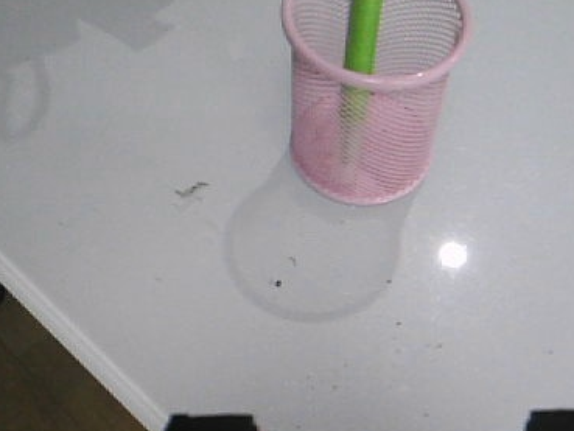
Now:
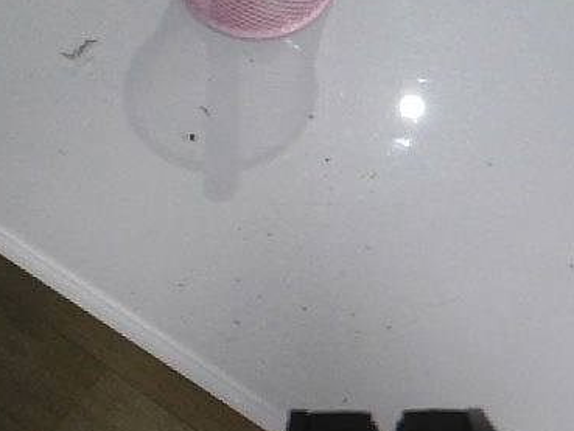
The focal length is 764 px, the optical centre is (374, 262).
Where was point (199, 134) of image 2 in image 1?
[285, 282]
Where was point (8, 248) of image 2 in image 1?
[92, 361]
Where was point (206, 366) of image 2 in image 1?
out of view
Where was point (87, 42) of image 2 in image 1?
[199, 184]
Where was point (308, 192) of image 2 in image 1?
[377, 352]
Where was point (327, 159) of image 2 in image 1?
[399, 323]
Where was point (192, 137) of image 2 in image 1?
[277, 284]
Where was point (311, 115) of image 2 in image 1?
[390, 280]
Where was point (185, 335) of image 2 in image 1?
out of view
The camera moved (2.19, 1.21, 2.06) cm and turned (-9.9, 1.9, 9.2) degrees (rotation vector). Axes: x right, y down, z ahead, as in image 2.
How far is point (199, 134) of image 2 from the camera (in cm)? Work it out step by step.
In image 1: (285, 282)
Lens distortion: small
Corrected for the turn = (285, 282) rotated by (9.9, -1.9, -9.2) degrees = (252, 166)
Parallax in x = 252 - 199 = 53 px
Pixels from centre = 252 - 374 = -122 px
Depth = (focal length * move right - pixels from centre * move ahead) / parallax = (764 * 2.19 - (-122) * 2.06) / 53 = (1673.16 - (-251.32)) / 53 = 1924.48 / 53 = 36.3 cm
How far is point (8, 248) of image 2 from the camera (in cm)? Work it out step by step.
In image 1: (92, 361)
Lens distortion: small
Corrected for the turn = (92, 361) rotated by (9.9, -1.9, -9.2) degrees = (76, 275)
Parallax in x = 76 - 8 = 68 px
Pixels from centre = 76 - 374 = -298 px
Depth = (focal length * move right - pixels from centre * move ahead) / parallax = (764 * 2.19 - (-298) * 2.06) / 68 = (1673.16 - (-613.88)) / 68 = 2287.04 / 68 = 33.6 cm
